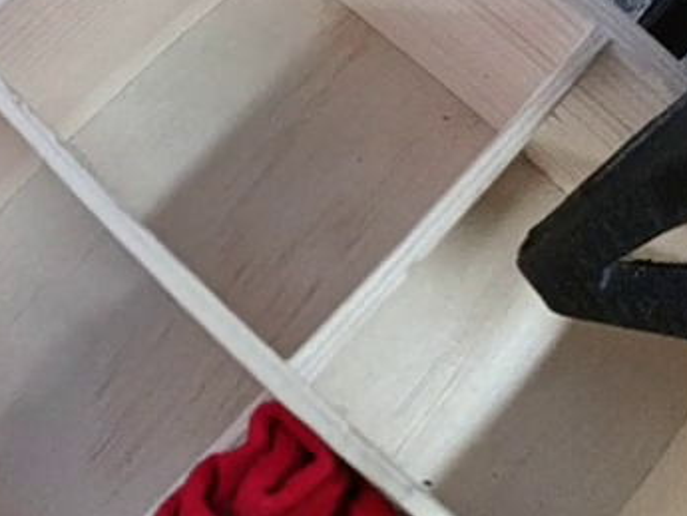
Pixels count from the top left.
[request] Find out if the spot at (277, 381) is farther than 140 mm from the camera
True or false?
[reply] false
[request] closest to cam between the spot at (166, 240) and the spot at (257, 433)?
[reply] spot at (257, 433)
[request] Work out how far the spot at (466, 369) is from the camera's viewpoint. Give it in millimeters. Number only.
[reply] 139
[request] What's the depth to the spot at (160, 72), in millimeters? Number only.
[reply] 148
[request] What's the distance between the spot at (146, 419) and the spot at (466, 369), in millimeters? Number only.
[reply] 66
